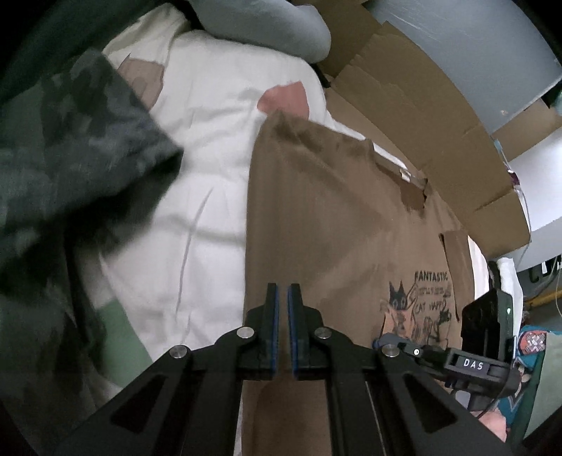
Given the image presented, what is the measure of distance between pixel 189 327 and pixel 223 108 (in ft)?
0.592

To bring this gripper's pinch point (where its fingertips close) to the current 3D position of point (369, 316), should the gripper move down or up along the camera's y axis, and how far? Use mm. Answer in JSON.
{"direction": "down", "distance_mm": 54}

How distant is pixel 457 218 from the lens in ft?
1.471

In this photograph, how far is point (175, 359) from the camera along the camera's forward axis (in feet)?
0.195

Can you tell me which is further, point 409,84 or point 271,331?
point 409,84

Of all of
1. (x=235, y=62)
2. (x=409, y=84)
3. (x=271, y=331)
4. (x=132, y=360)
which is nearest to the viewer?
(x=271, y=331)

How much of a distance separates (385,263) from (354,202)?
0.086 m

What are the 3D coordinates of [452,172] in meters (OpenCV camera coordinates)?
(0.416, -0.154, 0.386)

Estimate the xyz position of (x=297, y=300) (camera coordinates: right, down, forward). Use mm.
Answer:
(8, 33, 105)

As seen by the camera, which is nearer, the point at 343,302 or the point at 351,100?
the point at 343,302

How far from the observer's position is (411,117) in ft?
1.205

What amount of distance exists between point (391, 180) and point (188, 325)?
326mm

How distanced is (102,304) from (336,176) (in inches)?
10.26

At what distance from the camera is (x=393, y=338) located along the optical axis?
0.168 meters

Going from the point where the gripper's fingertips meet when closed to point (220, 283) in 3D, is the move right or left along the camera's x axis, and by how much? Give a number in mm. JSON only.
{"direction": "left", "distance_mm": 44}

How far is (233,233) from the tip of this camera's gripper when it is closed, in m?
0.058

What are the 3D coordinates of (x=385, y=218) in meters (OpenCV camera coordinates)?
(0.138, -0.023, 0.264)

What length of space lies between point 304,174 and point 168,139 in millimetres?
128

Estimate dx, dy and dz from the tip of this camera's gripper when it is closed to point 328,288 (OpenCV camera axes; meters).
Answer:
(0.044, 0.015, 0.064)

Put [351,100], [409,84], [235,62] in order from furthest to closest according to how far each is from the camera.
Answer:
[351,100] → [409,84] → [235,62]

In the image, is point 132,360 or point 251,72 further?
point 251,72

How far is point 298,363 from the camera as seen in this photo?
0.066 meters

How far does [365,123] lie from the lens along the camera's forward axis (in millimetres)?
432

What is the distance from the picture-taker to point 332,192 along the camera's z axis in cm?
21.9

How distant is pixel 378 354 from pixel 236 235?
0.414 feet

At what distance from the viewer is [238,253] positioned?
159mm

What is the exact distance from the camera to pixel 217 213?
0.156 metres
